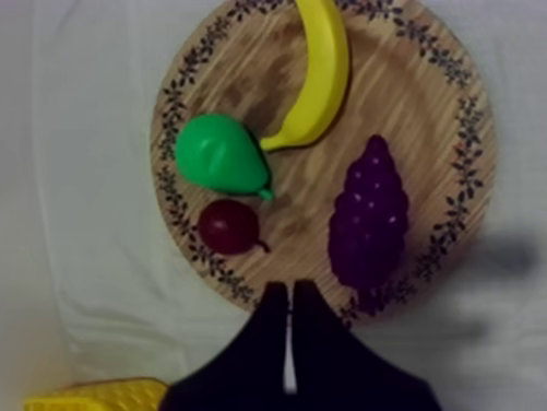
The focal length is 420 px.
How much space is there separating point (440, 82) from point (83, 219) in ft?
1.415

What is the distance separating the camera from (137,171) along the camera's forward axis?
452 millimetres

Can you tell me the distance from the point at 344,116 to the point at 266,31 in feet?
0.359

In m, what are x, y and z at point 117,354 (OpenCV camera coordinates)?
(-0.205, 0.195, 0.503)

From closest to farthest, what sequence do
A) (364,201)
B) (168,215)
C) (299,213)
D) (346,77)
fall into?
(364,201) → (346,77) → (299,213) → (168,215)

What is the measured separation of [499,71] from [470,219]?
0.128m

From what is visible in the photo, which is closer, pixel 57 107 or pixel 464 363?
pixel 464 363

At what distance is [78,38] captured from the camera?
46.9 centimetres

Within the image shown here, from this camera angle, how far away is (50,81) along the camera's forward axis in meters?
0.494

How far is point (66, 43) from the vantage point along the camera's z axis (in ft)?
1.567

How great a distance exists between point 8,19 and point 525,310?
0.709 m

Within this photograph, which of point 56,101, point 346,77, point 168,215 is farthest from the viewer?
point 56,101

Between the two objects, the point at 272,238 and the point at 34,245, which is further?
the point at 34,245

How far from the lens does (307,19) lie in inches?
12.72

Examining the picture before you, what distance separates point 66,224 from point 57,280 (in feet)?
0.287

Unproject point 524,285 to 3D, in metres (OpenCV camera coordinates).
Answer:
(0.218, 0.070, 0.315)

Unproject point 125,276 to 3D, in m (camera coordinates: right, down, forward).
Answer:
(-0.177, 0.084, 0.478)

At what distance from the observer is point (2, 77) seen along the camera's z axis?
0.470 meters

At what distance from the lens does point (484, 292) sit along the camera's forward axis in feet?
1.085

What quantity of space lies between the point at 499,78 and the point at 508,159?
69mm

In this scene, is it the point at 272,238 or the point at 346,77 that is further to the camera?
the point at 272,238

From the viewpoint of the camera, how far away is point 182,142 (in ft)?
1.155

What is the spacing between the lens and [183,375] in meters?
0.467
